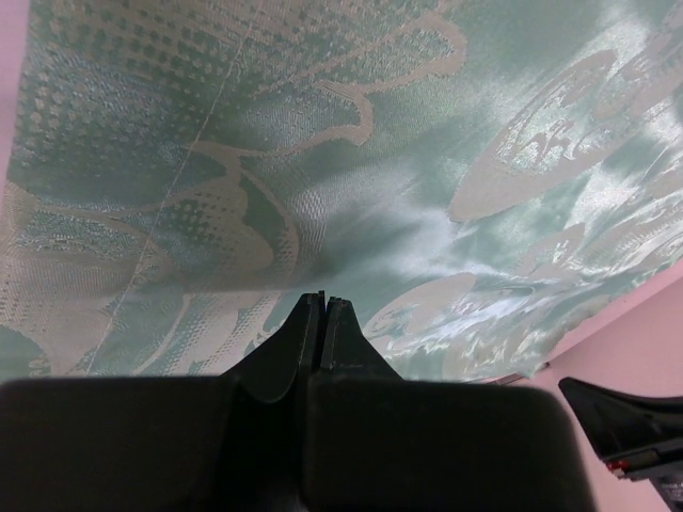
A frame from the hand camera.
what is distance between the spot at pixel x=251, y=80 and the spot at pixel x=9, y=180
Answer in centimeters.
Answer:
roughly 4.9 cm
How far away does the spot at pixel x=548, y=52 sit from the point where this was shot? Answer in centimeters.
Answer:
roughly 11.7 cm
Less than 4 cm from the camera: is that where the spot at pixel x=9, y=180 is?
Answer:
nope
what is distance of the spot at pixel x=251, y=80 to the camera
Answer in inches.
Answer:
roughly 3.3 in
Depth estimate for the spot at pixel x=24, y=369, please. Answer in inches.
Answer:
roughly 4.7 in
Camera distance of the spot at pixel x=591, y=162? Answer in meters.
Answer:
roughly 0.184 m
